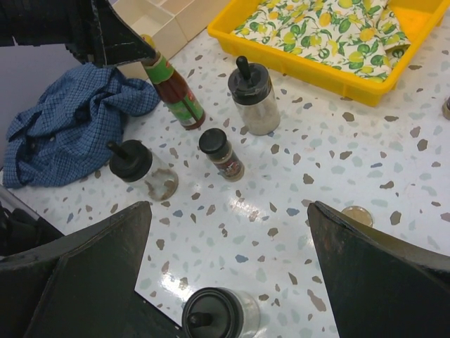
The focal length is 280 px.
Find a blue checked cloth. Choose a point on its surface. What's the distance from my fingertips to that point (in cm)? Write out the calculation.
Where the fingertips would meet: at (227, 206), depth ≈ 14.9 cm
Blue checked cloth: at (58, 139), depth ≈ 58.0 cm
Ahead = object depth − fingertip depth = 58.0 − 14.9 = 43.1 cm
Right of the fingertips ≈ -36.3 cm
Down from the fingertips ≈ -9.0 cm
Total distance = √(ahead² + right² + down²) = √(43.1² + (-36.3)² + (-9.0)²) = 57.1 cm
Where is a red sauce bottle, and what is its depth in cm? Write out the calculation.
Location: (172, 88)
Opposite edges: (162, 99), (186, 83)
Span in pixels = √((186 − 162)² + (99 − 83)²) = 29 px
Actual span ≈ 4.8 cm
Distance from the camera = focal length × actual span ÷ span in pixels = 280 × 4.8 ÷ 29 = 46.3 cm
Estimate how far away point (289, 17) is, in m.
0.548
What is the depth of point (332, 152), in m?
0.434
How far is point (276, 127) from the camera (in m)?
0.481
